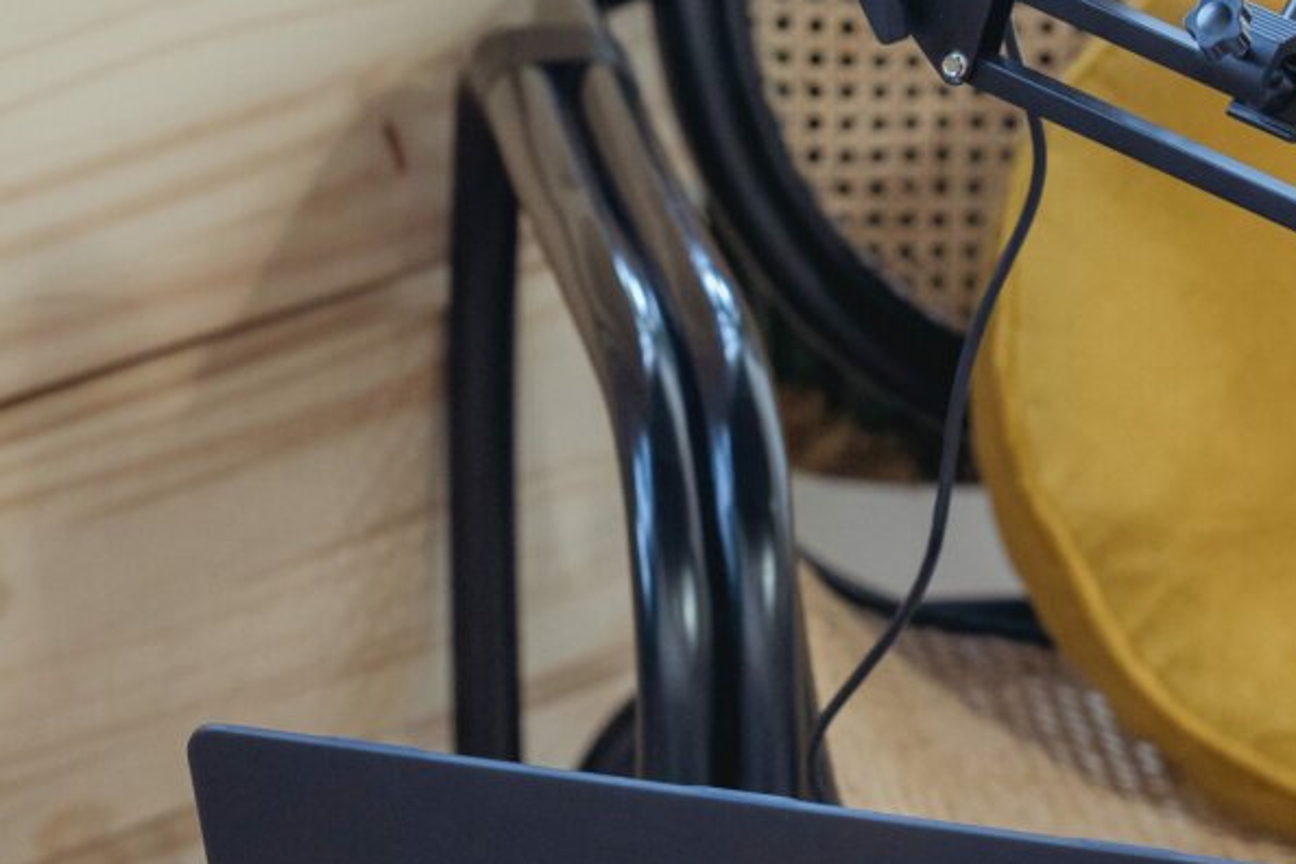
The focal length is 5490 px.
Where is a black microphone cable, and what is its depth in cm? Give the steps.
Pixel: (943, 459)
Edges: (812, 788), (1044, 123)
Size in pixels = √((1044 - 812)² + (788 - 123)²) = 704 px
Physical size ≈ 23.3 cm
Depth = focal length × physical size / size in pixels = 5490 × 23.3 / 704 = 181.7 cm
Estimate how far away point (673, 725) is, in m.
1.97
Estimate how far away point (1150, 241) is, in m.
2.37
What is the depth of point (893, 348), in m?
2.50
